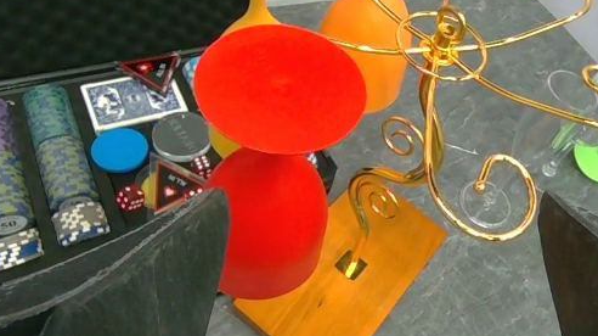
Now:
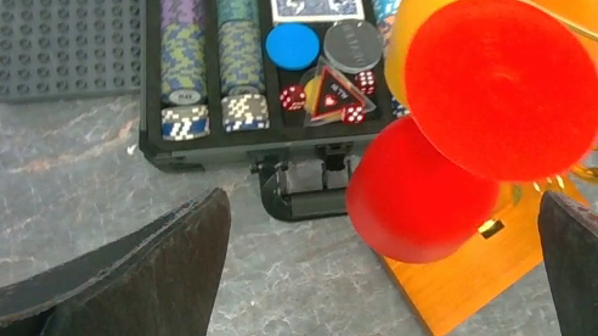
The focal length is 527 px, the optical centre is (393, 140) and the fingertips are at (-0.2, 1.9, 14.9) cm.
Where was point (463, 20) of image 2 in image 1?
[236, 47]
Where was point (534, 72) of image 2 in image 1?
[305, 73]
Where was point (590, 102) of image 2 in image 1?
[354, 85]
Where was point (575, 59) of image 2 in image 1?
[336, 57]
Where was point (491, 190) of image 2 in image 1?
[317, 199]
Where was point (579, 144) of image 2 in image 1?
[352, 116]
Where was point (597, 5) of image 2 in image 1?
[371, 37]
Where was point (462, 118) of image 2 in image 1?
[252, 118]
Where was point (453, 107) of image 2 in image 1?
[243, 111]
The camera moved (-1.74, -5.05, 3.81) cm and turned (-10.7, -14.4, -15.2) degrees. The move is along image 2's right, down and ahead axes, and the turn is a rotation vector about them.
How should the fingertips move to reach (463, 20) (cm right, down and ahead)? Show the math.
In image 1: (236, 47)
Lens distortion: small
With the camera's turn undone = (236, 47) rotated by (10.7, 14.4, 15.2) degrees = (410, -75)
Shift in y = -75 - 20 = -95 px
Pixels from centre = -75 - 140 = -215 px
Depth = (focal length × move down - pixels from centre × move ahead) / shift = (527 × (-5.05) - (-215) × 3.81) / (-95) = (-2661.35 - (-819.15)) / (-95) = -1842.2 / (-95) = 19.4 cm
Right of the camera = (x - centre x) × depth / focal length = (463 - 393) × 19.4 / 527 = 2.6 cm
Down from the camera = (y - centre y) × depth / focal length = (20 - 140) × 19.4 / 527 = -4.4 cm
Offset = (right, down, depth) - fingertips = (2.6, -4.4, 19.4) - (-0.2, 1.9, 14.9) = (2.8, -6.3, 4.5) cm
Between the fingers? no
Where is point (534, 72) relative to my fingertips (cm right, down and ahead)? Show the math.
In image 1: (305, 73)
Lens distortion: small
With the camera's turn undone = (305, 73) rotated by (10.7, 14.4, 15.2) degrees = (471, -33)
Shift in y = -33 - 72 = -105 px
Pixels from centre = -33 - 140 = -173 px
Depth = (focal length × move down - pixels from centre × move ahead) / shift = (527 × (-5.05) - (-173) × 3.81) / (-105) = (-2661.35 - (-659.13)) / (-105) = -2002.22 / (-105) = 19.1 cm
Right of the camera = (x - centre x) × depth / focal length = (534 - 393) × 19.1 / 527 = 5.1 cm
Down from the camera = (y - centre y) × depth / focal length = (72 - 140) × 19.1 / 527 = -2.5 cm
Offset = (right, down, depth) - fingertips = (5.1, -2.5, 19.1) - (-0.2, 1.9, 14.9) = (5.3, -4.4, 4.2) cm
Between the fingers? no
